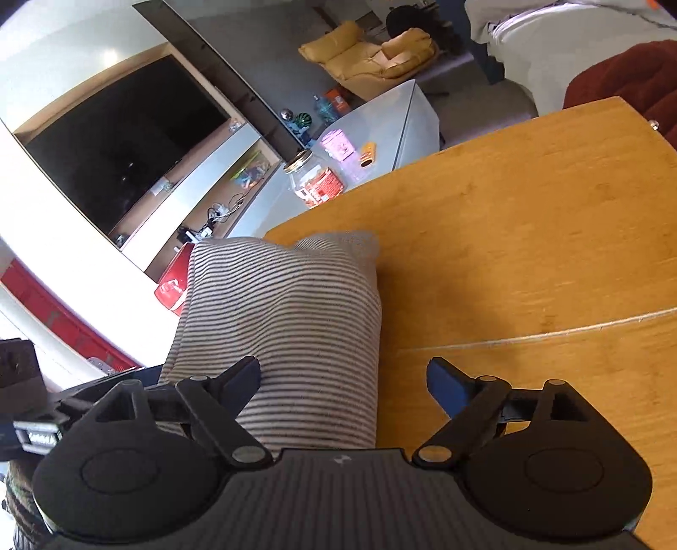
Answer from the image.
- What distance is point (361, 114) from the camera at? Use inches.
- 51.8 in
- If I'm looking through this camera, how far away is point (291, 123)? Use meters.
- 2.995 m
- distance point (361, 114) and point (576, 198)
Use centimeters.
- 136.1 cm
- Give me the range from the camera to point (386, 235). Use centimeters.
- 30.5 cm
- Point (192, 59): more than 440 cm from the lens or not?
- no
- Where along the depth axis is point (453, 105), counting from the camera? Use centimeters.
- 181.5 cm
